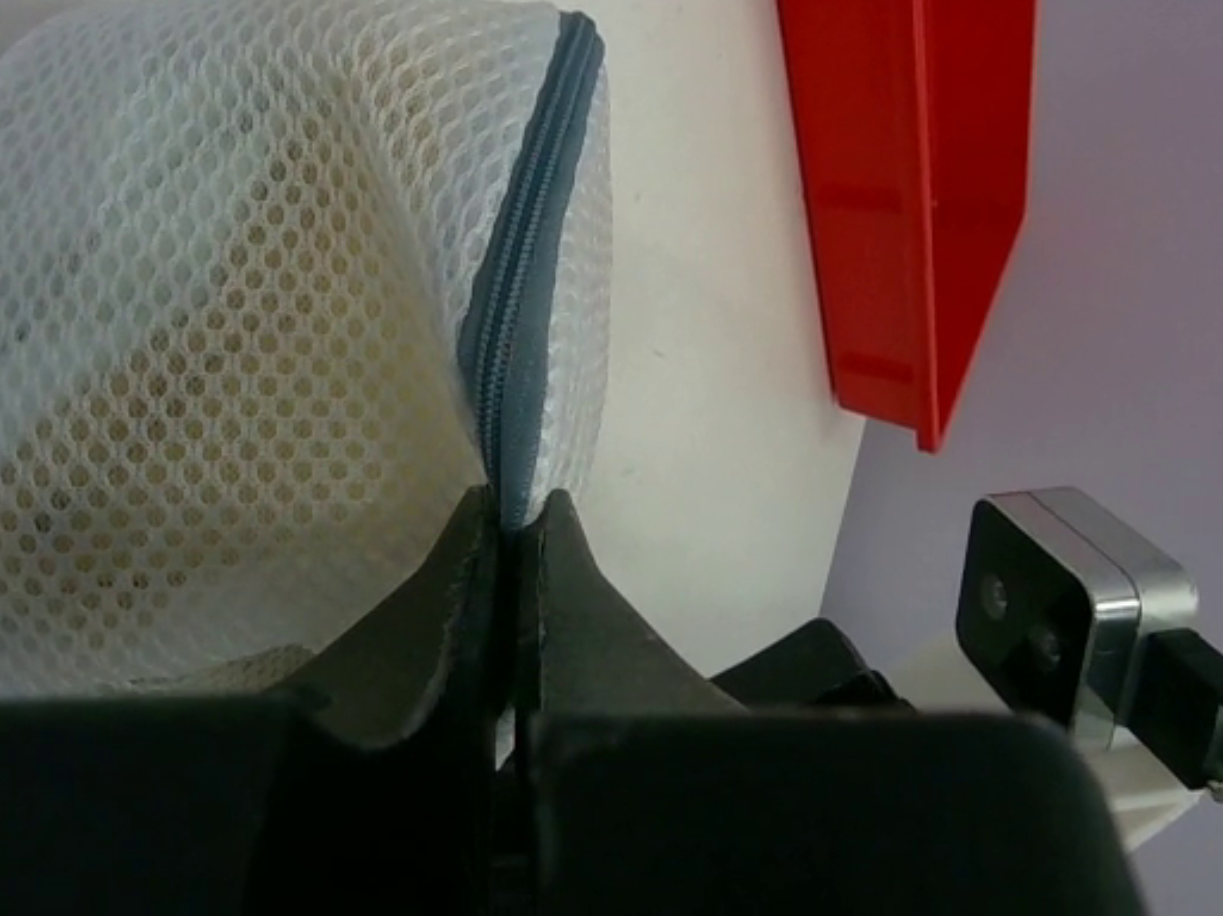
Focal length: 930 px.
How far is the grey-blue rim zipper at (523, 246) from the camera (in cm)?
14.8
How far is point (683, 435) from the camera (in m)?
0.49
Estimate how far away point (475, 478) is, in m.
0.15
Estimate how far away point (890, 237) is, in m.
0.54
